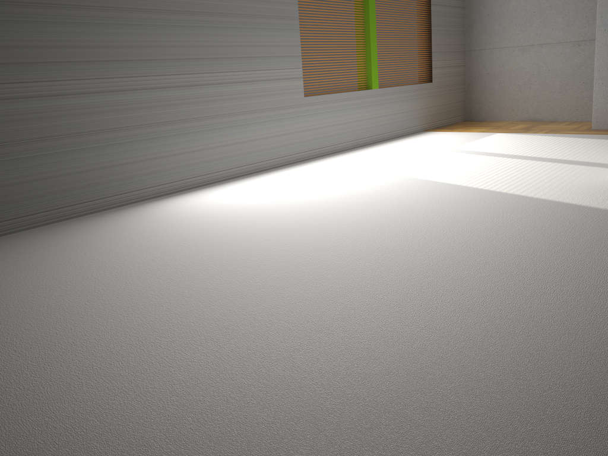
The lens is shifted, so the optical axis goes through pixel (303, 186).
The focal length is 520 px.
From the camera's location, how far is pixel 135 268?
2613mm

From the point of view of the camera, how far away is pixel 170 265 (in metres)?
2.62

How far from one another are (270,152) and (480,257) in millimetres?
3033

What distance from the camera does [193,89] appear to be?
4.42 metres

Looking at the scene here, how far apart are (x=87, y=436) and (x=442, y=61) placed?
7.27 meters

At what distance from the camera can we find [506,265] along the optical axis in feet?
7.61

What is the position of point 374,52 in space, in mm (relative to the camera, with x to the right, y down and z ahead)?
(861, -1620, 6370)

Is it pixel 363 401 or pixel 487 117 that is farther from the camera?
pixel 487 117

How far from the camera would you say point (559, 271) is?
222 cm

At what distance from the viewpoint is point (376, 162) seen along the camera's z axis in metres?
5.14

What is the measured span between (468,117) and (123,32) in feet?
19.7

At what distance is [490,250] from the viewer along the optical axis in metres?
2.52

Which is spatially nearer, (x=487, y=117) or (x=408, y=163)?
(x=408, y=163)

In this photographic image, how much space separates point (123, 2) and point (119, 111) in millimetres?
801

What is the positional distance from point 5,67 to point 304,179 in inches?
93.3

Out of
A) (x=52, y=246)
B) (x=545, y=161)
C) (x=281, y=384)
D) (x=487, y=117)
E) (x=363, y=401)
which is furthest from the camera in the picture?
(x=487, y=117)

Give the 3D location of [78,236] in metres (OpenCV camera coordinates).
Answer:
(-1.40, 0.31, 3.27)

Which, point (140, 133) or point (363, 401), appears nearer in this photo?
point (363, 401)

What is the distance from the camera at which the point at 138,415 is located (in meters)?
1.44

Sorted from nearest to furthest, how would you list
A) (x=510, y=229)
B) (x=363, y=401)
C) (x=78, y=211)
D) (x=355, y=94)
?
(x=363, y=401) < (x=510, y=229) < (x=78, y=211) < (x=355, y=94)

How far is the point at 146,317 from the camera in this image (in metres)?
2.05

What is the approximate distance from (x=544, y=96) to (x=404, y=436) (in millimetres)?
7317

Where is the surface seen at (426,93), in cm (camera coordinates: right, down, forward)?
(173, -131, 741)
